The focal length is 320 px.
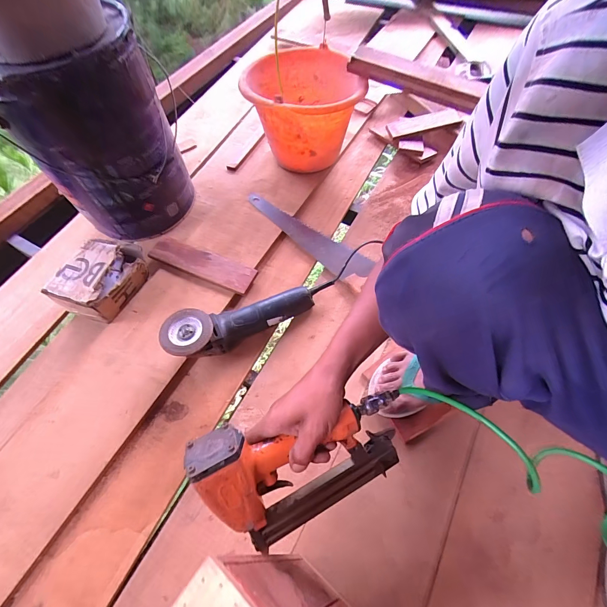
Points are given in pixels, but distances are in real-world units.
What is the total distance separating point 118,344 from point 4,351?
0.737ft

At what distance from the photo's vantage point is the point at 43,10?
0.46m

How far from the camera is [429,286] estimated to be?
20.7 cm

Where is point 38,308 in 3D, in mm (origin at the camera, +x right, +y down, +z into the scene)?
(-564, 10, 687)

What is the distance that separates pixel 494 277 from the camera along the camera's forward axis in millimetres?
182

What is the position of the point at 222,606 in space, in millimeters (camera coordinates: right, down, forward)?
(-59, 223, 237)

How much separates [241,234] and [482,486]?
676mm

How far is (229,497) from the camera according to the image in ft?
1.11

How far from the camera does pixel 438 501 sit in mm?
503

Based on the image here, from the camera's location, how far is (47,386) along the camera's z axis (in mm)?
598

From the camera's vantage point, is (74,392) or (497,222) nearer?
(497,222)

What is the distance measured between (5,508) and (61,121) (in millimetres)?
607

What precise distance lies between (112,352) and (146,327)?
0.07m

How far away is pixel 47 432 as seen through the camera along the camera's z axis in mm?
555

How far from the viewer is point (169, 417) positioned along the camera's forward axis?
0.58 m

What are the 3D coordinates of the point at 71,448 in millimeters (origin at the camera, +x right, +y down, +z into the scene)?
(-392, 244, 545)

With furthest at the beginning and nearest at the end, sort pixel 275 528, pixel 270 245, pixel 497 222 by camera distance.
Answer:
pixel 270 245
pixel 275 528
pixel 497 222

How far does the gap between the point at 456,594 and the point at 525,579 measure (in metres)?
0.10

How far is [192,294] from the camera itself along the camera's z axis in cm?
68.8

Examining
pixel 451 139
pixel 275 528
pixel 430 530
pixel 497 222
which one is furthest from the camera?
pixel 451 139

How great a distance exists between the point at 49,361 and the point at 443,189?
2.411 ft

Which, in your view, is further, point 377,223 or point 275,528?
point 377,223

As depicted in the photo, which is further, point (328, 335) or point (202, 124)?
point (202, 124)
